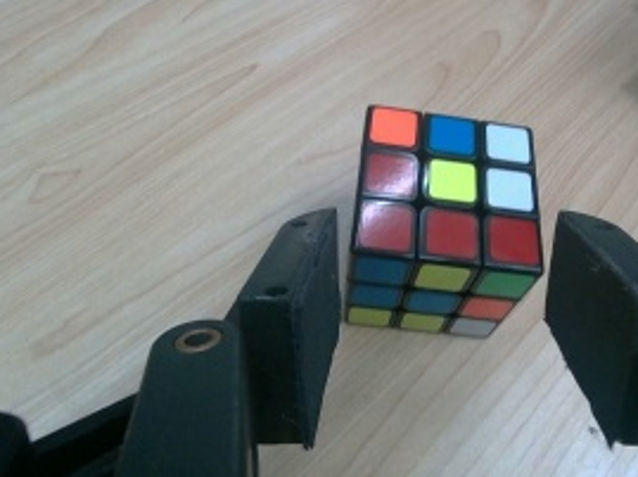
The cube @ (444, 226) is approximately 5 centimetres in width.
